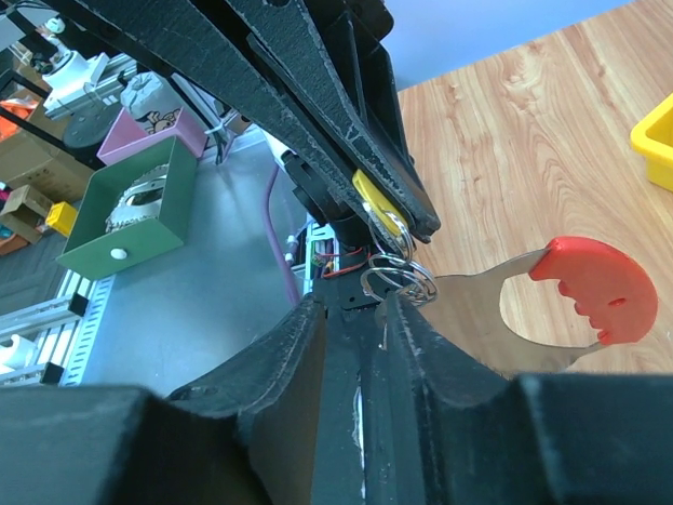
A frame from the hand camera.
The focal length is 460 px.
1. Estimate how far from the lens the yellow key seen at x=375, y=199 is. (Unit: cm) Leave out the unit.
13.2
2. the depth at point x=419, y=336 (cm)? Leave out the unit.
10.1
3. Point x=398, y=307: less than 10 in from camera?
Yes
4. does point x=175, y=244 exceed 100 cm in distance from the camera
No
